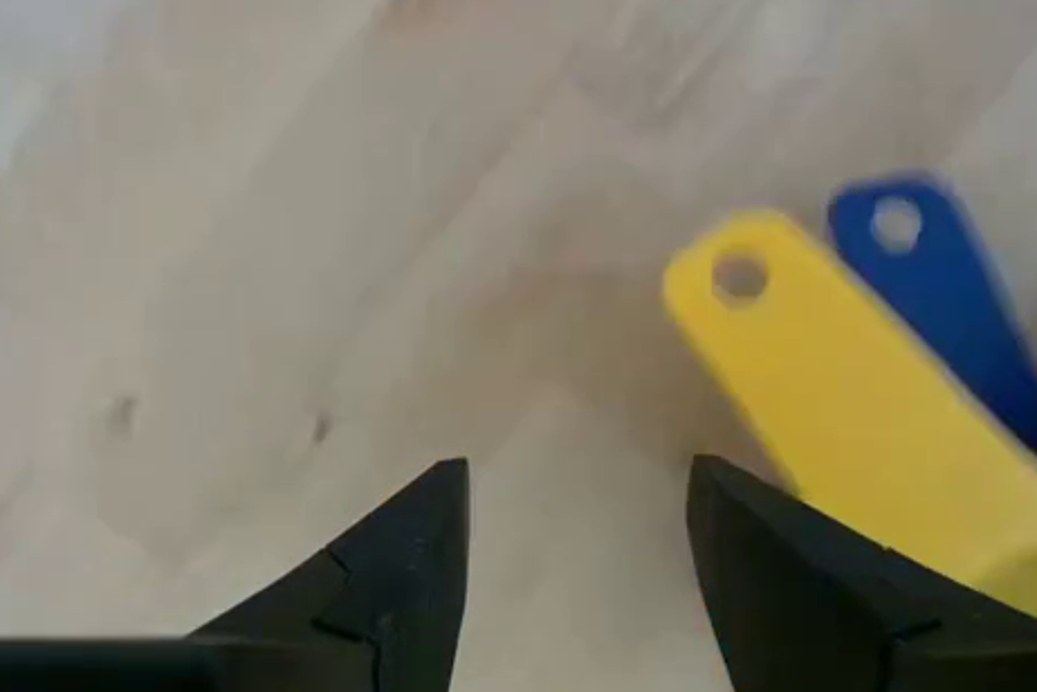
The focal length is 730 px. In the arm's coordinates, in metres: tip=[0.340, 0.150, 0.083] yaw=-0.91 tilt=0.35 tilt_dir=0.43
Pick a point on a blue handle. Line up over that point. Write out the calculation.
Blue handle: pixel (952, 299)
Where the gripper would land: (534, 442)
Offset right in the image ≈ 0.081 m
Offset up in the image ≈ 0.033 m
Image right, in the arm's axes = (cos(yaw), sin(yaw)) = (cos(-0.91), sin(-0.91)) = (0.614, -0.790)
Image up, in the arm's axes = (-sin(yaw), cos(yaw)) = (0.790, 0.614)
Move = offset right * image right + offset up * image up = 0.081 * (0.614, -0.790) + 0.033 * (0.790, 0.614) = (0.076, -0.044) m
New position = tip + move = (0.340, 0.150) + (0.076, -0.044) = (0.416, 0.106) m
Length of the move = sqrt(0.076^2 + (-0.044)^2) = 0.088 m
Lined up to begin with (within 0.02 m)? 0.088 >= 0.02, so no
